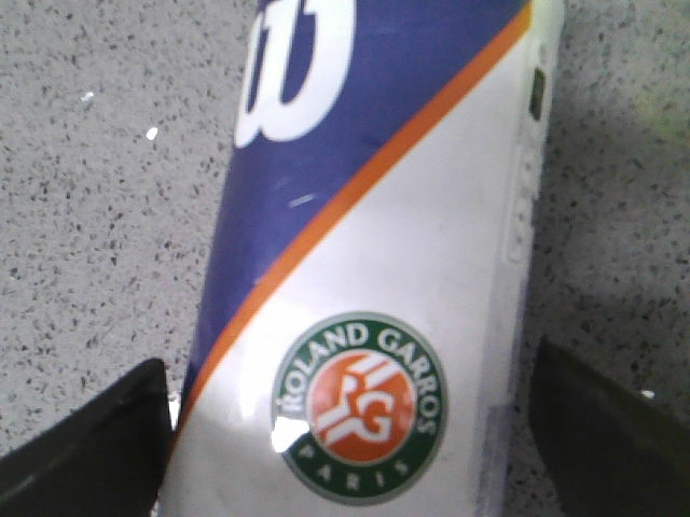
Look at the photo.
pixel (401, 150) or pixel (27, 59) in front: Pixel (401, 150).
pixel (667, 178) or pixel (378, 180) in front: Pixel (378, 180).
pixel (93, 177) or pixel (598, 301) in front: Pixel (598, 301).
